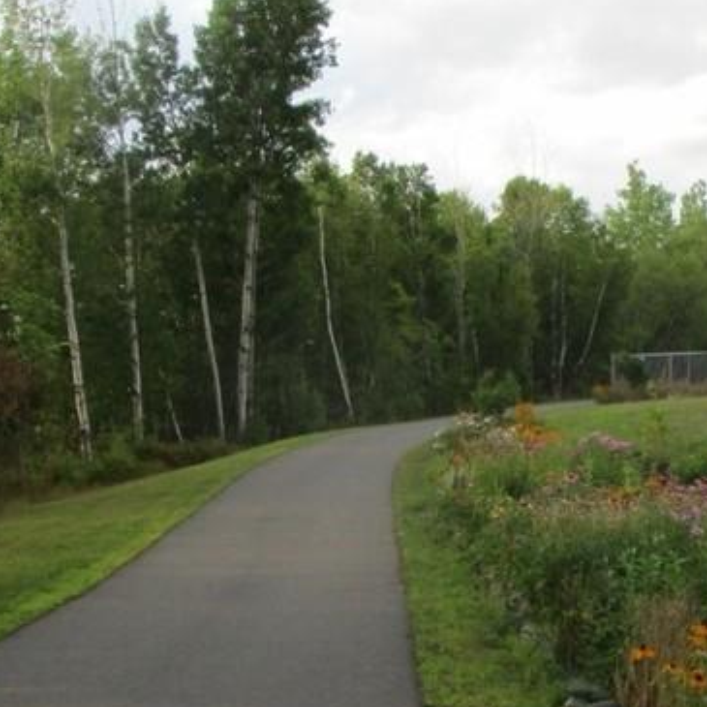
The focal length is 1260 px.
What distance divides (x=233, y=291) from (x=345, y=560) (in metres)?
38.0

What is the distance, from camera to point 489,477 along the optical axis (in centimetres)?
1503

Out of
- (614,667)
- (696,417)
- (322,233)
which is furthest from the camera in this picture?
(322,233)

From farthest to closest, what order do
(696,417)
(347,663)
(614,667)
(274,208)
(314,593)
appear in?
(274,208), (696,417), (314,593), (347,663), (614,667)

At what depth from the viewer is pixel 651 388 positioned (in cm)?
4316

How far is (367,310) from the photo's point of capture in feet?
197

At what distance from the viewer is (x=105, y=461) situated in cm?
3642

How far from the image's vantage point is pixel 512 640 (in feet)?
28.7

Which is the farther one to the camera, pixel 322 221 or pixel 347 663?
pixel 322 221

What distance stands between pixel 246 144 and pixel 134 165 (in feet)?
13.6

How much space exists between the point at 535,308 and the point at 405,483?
47027 mm

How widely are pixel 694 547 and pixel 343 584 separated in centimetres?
469

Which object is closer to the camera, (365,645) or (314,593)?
(365,645)

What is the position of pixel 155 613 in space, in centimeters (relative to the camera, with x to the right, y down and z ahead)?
(-167, 220, 1058)

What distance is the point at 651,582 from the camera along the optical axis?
747 cm

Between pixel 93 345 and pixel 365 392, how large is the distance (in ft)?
49.5

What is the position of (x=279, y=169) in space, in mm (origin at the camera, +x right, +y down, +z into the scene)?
(-2676, -6742, 47948)

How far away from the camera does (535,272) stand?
7099 centimetres

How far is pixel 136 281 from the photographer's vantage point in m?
46.6

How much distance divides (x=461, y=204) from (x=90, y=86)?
3121cm

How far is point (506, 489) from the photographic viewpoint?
46.8 ft

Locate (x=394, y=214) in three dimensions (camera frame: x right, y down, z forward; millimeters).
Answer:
(2136, -7060, 65514)

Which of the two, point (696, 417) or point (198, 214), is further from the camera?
point (198, 214)
